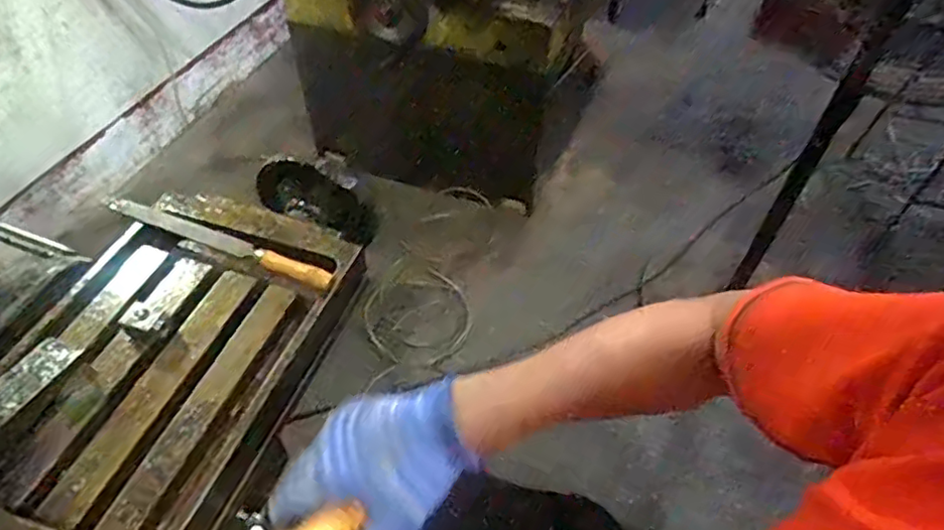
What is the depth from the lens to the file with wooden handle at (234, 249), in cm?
63.3
